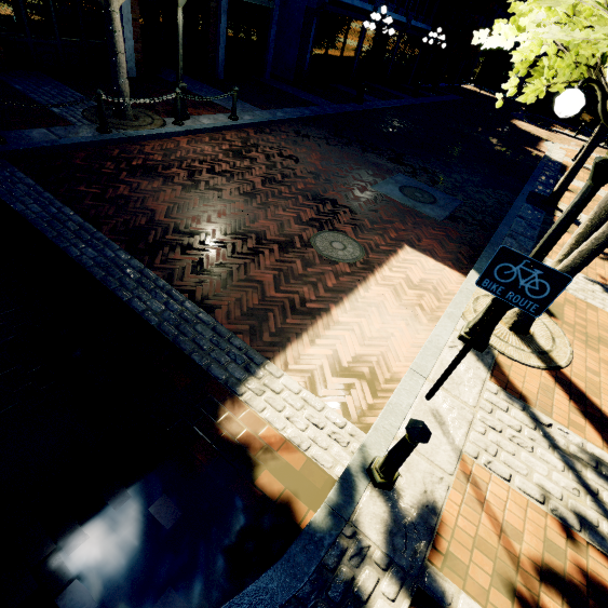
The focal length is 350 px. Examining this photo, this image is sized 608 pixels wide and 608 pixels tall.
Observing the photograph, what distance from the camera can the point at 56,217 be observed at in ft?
17.3

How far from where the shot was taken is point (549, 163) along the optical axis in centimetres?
1583

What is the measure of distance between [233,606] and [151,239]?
4.70 metres

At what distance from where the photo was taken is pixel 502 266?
2906mm

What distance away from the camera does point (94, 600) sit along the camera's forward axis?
92.8 inches

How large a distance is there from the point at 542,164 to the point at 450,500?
17210 millimetres

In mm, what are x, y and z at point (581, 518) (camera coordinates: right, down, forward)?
(2691, 2081, 3385)

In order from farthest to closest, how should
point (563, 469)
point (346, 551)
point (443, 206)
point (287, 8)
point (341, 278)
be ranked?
point (287, 8) → point (443, 206) → point (341, 278) → point (563, 469) → point (346, 551)

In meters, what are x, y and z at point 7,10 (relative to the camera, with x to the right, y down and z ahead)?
(-7.60, -7.52, 8.72)

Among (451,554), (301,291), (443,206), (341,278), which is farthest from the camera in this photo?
(443,206)

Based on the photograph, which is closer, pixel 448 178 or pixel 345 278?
pixel 345 278

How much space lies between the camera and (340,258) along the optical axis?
615 centimetres

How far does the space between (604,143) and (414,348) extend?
31.5m

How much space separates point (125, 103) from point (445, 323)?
8738 millimetres

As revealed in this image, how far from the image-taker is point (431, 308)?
566 cm

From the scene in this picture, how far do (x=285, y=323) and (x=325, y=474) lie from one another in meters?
1.98

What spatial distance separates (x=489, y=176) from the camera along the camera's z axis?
12459 mm

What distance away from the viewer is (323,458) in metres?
3.41

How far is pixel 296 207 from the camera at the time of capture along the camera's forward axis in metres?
7.26

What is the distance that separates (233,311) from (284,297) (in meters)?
0.81

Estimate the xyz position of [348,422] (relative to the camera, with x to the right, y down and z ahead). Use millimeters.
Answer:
(478, 1279, 3758)

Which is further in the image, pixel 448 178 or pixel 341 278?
pixel 448 178
